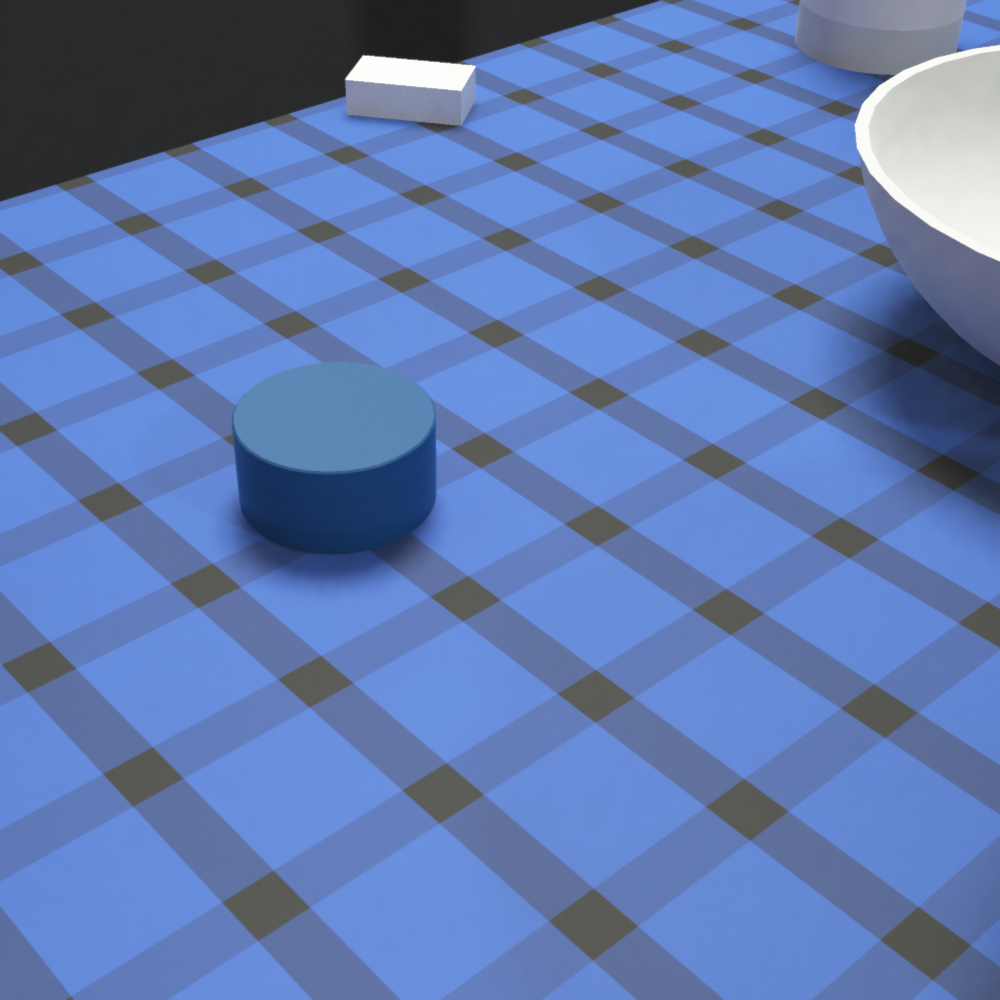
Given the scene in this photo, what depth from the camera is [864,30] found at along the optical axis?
517 mm

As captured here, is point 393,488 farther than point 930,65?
No

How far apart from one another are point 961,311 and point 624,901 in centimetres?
15.9

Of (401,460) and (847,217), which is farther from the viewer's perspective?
(847,217)

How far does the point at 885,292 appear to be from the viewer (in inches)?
15.81

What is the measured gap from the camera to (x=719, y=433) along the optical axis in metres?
0.348

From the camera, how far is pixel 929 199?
395mm

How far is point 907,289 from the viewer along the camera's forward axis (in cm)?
40.3

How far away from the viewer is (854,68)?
1.722 feet

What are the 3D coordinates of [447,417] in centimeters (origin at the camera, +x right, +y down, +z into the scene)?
(-1.2, -1.9, 35.1)

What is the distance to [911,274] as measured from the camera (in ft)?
1.142

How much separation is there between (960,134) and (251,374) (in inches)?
7.59

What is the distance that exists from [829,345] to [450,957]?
0.200 m

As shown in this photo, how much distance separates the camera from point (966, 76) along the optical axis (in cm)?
40.3

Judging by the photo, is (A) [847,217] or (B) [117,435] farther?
(A) [847,217]

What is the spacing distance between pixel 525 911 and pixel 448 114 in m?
0.302

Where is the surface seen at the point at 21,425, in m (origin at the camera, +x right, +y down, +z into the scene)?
(-0.106, -0.016, 0.345)
